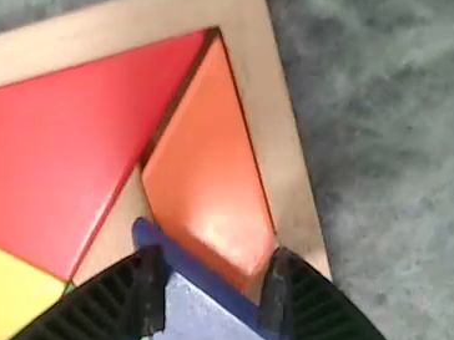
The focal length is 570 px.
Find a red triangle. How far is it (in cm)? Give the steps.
Position in the image: (23, 163)
Edge pixels: (5, 87), (59, 278)
Size in the image = sqrt((59 - 5)**2 + (278 - 87)**2) = 198 px
Actual size ~ 4.7 cm
Distance from the camera = focal length * actual size / size in the image = 570 * 4.7 / 198 = 13.5 cm
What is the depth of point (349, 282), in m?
0.140
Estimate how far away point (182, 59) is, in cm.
11.3
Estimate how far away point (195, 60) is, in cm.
11.3
